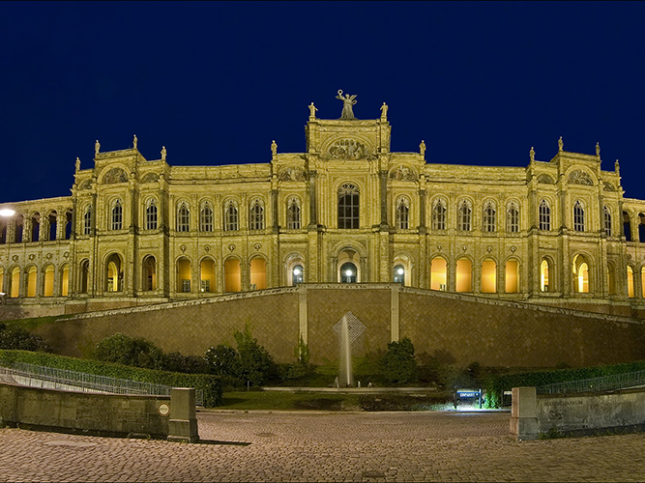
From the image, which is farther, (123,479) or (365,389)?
(365,389)

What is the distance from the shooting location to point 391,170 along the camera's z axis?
201 feet

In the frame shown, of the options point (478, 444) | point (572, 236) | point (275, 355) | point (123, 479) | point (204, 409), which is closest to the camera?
point (123, 479)

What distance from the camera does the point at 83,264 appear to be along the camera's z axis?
6500 cm

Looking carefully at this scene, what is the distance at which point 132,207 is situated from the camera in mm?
61987

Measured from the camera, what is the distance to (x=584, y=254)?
62.0m

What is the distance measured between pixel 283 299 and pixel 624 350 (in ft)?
71.1

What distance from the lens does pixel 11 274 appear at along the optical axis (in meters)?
69.3

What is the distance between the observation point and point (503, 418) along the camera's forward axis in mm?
27486

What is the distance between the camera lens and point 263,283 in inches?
2475

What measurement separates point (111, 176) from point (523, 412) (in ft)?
166

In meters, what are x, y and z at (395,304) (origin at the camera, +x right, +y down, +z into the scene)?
(4.67, 4.07, 47.57)

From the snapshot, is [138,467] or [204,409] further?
[204,409]

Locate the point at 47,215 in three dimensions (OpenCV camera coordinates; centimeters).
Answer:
(-2537, -237, 6976)

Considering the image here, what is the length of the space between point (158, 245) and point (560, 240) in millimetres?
33428

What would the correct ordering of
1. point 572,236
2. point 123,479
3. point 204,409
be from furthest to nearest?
point 572,236 > point 204,409 > point 123,479

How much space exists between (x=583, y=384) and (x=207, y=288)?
37271mm

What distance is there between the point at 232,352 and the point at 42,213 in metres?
35.3

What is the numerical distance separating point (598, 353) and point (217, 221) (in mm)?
32161

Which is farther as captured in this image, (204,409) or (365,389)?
(365,389)

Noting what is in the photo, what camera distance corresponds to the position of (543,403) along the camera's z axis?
20.2 meters

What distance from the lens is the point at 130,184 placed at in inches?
2445

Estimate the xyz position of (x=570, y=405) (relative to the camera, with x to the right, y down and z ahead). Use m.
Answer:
(6.91, 4.58, 20.47)
